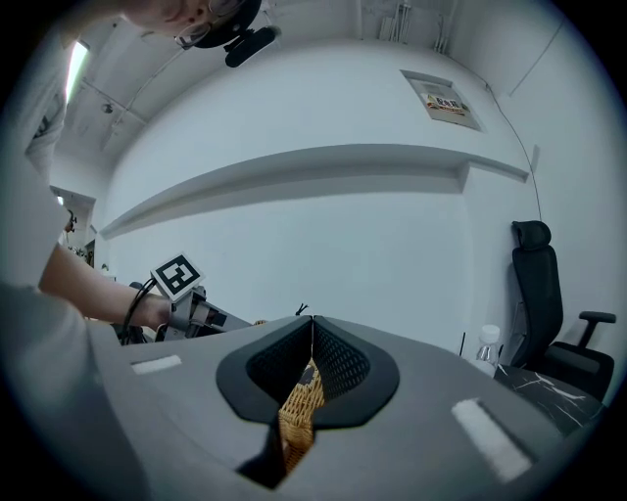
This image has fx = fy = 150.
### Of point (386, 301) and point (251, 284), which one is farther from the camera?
Point (251, 284).

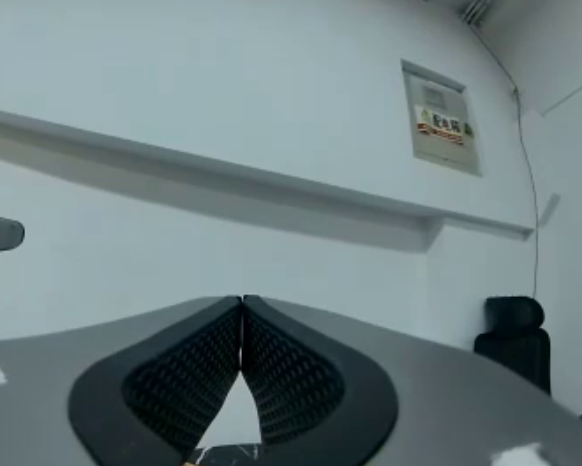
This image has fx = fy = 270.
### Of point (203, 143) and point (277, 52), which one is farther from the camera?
Point (277, 52).

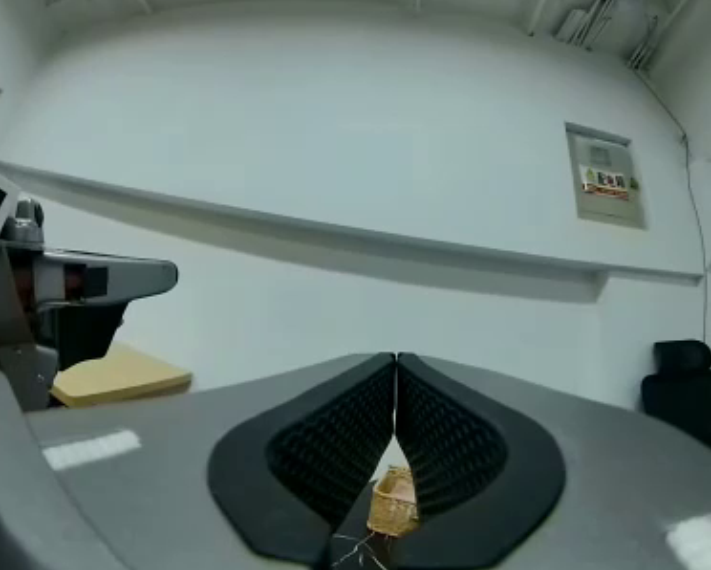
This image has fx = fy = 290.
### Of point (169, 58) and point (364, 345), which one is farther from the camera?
Point (169, 58).

